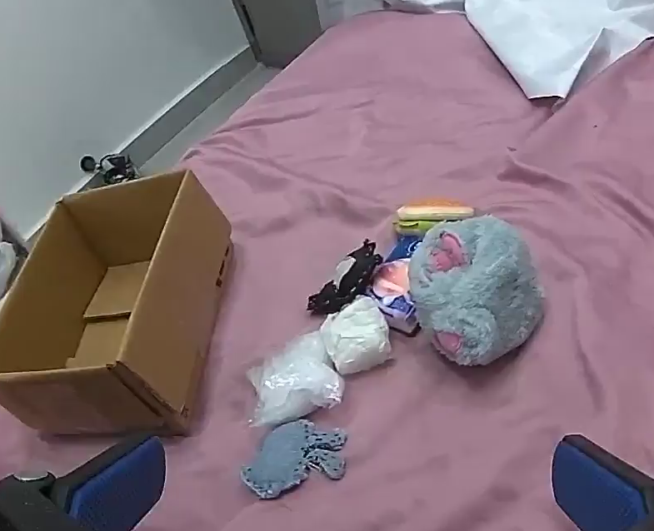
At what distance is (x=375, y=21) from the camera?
2.562 ft

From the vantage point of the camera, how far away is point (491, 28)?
658mm

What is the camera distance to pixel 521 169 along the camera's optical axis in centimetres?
49.5

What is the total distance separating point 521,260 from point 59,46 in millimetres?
1419

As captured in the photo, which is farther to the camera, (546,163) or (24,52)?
(24,52)

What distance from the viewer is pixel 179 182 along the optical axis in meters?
0.508

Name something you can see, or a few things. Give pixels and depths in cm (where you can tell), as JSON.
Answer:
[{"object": "hot-dog toy", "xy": [433, 217]}, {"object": "denim scrap", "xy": [294, 456], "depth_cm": 37.2}, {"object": "grey plush slipper", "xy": [477, 290], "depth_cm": 35.6}, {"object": "empty cardboard box", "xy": [115, 315]}]

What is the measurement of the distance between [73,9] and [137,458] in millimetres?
1576

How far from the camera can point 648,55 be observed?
1.810ft

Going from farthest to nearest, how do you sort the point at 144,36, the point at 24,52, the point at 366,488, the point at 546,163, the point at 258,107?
the point at 144,36
the point at 24,52
the point at 258,107
the point at 546,163
the point at 366,488

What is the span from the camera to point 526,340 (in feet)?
1.255

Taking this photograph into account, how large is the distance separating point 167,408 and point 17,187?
1.262 m

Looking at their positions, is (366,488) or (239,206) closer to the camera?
(366,488)

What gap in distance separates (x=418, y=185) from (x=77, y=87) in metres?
1.254

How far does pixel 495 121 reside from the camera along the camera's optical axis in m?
0.563

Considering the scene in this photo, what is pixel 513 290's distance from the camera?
0.362 metres

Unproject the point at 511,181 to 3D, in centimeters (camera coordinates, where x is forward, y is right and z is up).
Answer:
(49.9, 15.3, 7.0)

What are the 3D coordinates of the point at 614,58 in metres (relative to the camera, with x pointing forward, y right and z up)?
(0.558, 0.287, 0.212)
